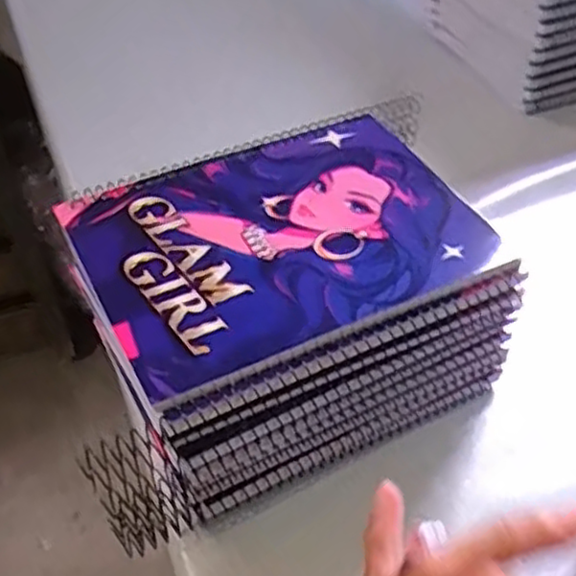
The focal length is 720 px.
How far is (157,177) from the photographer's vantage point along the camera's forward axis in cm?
40.3

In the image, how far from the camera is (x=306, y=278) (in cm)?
34.8

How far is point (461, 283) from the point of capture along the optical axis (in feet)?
1.157

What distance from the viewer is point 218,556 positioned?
1.176ft

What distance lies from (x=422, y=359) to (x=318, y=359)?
0.069 m

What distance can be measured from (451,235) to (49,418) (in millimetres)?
1213

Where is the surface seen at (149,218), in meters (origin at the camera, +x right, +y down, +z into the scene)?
(-0.072, -0.036, 0.380)

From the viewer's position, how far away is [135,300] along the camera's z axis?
1.139 feet

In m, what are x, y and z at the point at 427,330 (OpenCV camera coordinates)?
(0.069, 0.021, 0.349)

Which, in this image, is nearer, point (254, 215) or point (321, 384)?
point (321, 384)

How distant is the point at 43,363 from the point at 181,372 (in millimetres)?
1185

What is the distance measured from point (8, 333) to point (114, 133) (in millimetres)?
478

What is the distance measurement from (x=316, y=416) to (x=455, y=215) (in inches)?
5.17

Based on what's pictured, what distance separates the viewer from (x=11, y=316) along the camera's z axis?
138.7 cm

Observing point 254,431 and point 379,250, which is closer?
point 254,431

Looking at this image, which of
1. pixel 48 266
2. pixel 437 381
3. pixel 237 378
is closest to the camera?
pixel 237 378

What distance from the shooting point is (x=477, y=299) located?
354 mm

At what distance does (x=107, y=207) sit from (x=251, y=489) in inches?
6.59

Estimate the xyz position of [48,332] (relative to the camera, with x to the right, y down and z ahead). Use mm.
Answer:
(-463, 86, 1394)

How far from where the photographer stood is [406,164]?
408 millimetres

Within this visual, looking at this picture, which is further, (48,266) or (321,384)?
(48,266)

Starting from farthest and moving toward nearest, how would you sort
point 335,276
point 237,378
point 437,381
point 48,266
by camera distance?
point 48,266
point 437,381
point 335,276
point 237,378

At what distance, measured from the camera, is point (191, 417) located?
0.302m
